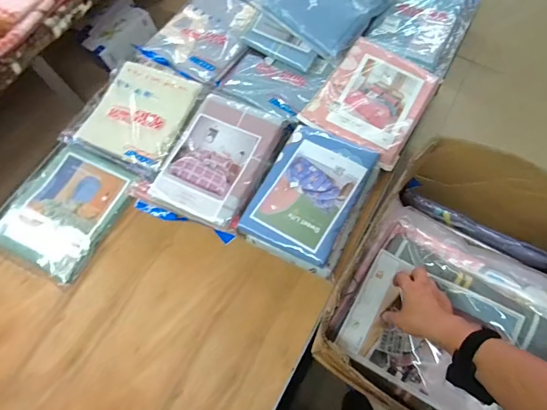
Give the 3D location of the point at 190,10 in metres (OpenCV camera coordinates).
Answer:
(-0.273, -0.655, 1.322)

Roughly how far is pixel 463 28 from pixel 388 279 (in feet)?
3.123

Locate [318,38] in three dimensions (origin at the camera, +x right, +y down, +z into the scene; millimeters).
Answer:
(143, -512, 1166)

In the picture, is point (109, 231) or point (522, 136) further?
point (522, 136)

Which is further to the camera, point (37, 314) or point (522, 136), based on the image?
point (522, 136)

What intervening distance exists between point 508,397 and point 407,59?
3.309ft

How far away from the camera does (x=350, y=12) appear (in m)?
1.172

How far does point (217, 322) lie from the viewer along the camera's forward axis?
1.042 metres

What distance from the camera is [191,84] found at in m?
1.192

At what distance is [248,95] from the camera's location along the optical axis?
1.154 m

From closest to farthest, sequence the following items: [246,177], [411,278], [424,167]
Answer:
[411,278] → [424,167] → [246,177]

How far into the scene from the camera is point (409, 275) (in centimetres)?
66.2

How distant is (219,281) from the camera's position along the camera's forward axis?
3.505ft

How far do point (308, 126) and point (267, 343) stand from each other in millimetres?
601

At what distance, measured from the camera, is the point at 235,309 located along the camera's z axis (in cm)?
104.5

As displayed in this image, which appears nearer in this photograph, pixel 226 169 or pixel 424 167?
pixel 424 167

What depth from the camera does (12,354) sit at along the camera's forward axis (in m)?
1.021

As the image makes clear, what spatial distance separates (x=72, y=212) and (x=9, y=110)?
588 millimetres

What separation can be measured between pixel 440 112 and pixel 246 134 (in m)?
1.198

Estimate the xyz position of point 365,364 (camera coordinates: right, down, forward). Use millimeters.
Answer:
(161, 276, 660)

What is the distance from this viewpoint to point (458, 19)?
1201 mm

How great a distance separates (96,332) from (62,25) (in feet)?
3.272

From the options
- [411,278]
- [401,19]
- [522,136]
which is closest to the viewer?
[411,278]
